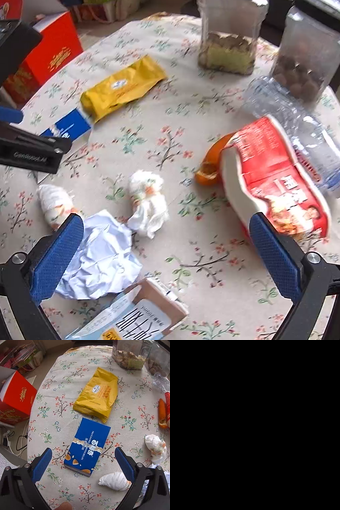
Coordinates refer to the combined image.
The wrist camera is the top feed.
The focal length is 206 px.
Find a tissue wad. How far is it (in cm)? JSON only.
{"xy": [147, 201], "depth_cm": 17.8}
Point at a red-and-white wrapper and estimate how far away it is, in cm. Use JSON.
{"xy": [273, 181], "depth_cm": 17.5}
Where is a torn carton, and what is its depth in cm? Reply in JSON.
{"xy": [128, 327], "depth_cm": 13.2}
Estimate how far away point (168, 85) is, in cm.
28.7
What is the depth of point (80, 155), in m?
0.246
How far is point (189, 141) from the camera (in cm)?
24.3
